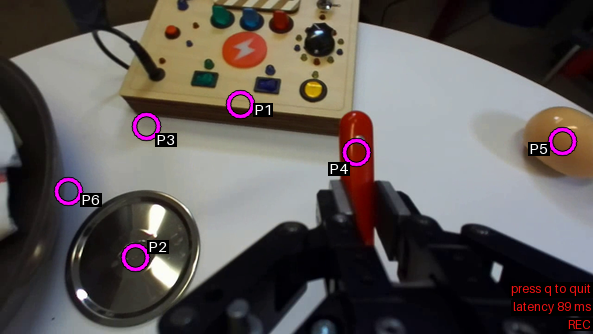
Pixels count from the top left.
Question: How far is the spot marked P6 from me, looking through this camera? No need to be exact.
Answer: 290 mm

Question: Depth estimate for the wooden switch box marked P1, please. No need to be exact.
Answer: 288 mm

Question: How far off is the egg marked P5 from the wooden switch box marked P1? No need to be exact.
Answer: 251 mm

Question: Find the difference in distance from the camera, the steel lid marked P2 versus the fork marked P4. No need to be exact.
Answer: 96 mm

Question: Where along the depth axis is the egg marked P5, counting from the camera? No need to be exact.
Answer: 255 mm

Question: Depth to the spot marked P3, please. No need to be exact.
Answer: 314 mm

